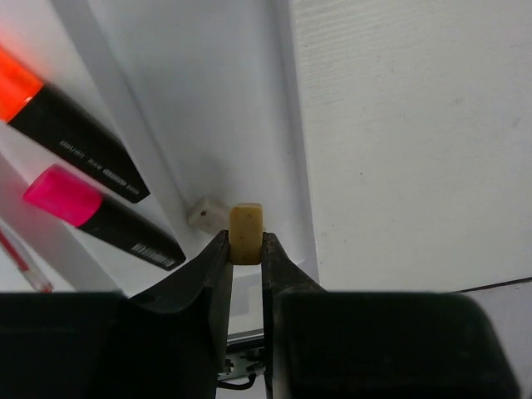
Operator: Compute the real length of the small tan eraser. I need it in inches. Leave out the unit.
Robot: 1.0
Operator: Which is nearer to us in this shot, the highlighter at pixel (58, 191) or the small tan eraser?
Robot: small tan eraser
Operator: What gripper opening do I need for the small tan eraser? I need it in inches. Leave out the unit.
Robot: 0.5
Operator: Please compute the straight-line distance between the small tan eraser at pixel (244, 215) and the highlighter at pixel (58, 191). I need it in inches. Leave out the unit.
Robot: 4.5
